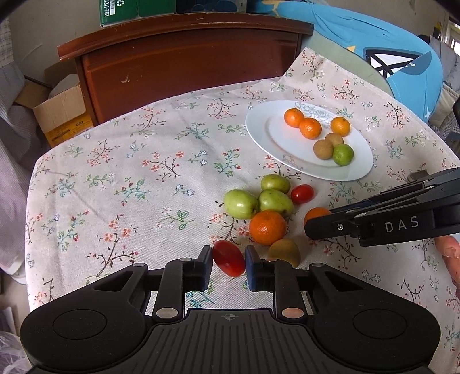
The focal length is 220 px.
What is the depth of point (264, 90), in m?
0.40
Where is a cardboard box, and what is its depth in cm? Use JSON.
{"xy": [63, 115], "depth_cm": 33.7}
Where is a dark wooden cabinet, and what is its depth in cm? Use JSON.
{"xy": [184, 66], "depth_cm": 31.6}
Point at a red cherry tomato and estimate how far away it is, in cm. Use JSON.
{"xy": [228, 258], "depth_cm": 14.5}
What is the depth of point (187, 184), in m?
0.23
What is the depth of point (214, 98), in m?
0.35
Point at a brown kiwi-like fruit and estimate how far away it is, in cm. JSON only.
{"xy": [285, 252], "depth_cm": 16.2}
